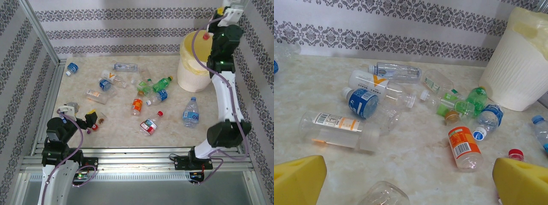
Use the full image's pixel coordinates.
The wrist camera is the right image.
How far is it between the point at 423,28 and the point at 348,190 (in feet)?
1.980

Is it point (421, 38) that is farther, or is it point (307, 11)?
point (421, 38)

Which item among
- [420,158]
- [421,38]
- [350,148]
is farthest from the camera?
[421,38]

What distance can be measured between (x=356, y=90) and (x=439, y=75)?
0.302 m

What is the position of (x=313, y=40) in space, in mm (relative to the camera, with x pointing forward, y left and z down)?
(560, 318, -214)

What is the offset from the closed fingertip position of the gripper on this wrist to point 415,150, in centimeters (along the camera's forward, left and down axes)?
(30.2, -1.7, 7.5)

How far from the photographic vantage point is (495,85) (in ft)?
2.060

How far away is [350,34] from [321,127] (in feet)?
1.292

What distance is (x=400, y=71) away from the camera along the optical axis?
0.575 meters

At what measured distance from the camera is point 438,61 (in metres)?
0.789

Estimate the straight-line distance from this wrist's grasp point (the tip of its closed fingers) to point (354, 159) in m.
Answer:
0.282

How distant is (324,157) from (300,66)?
0.344 metres

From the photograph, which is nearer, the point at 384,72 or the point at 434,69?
the point at 384,72

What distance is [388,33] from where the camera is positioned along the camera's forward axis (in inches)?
24.74

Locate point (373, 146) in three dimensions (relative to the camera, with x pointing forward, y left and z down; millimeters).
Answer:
(343, 70, 88)

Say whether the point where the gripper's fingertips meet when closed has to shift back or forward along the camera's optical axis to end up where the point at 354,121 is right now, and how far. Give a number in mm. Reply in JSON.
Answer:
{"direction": "forward", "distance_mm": 250}

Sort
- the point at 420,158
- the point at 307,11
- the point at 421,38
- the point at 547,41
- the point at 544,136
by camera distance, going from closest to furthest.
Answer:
the point at 420,158 < the point at 547,41 < the point at 307,11 < the point at 544,136 < the point at 421,38

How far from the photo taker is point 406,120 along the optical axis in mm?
463

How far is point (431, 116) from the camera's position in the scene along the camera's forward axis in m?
0.501

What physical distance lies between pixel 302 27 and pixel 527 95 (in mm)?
789

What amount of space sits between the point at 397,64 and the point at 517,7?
0.441 meters

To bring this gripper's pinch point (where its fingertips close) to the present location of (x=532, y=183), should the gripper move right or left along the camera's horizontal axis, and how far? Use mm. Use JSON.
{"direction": "right", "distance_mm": 49}

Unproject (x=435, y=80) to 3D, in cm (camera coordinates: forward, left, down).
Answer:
(56.8, -9.1, -7.9)

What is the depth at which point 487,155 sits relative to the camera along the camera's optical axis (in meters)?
0.438

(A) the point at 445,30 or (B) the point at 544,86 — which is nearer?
(B) the point at 544,86

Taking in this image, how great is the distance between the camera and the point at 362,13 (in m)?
0.555

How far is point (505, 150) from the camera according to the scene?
1.531ft
